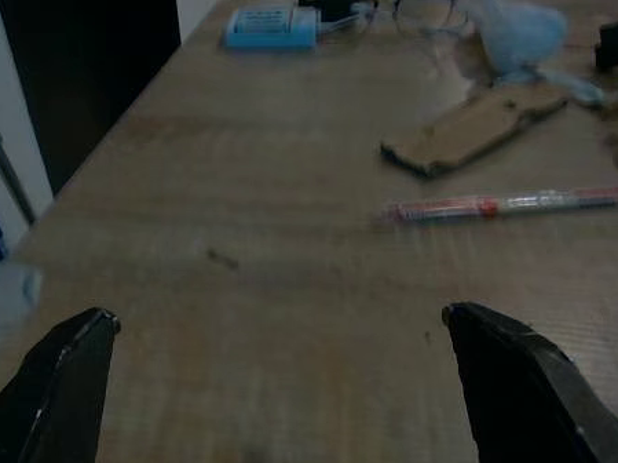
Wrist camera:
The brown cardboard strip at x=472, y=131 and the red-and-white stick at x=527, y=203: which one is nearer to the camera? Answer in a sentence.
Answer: In the comparison between the brown cardboard strip at x=472, y=131 and the red-and-white stick at x=527, y=203, the closer to the camera is the red-and-white stick.
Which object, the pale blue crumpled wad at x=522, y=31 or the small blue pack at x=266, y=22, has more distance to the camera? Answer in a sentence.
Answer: When the pale blue crumpled wad at x=522, y=31 and the small blue pack at x=266, y=22 are compared by camera distance, the farther is the small blue pack.
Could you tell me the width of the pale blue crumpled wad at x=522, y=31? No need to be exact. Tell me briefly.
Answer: The pale blue crumpled wad at x=522, y=31 measures 58mm across.
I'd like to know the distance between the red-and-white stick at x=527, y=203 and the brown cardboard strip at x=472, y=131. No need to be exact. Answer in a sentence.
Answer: The real-world distance between the red-and-white stick at x=527, y=203 and the brown cardboard strip at x=472, y=131 is approximately 80mm.
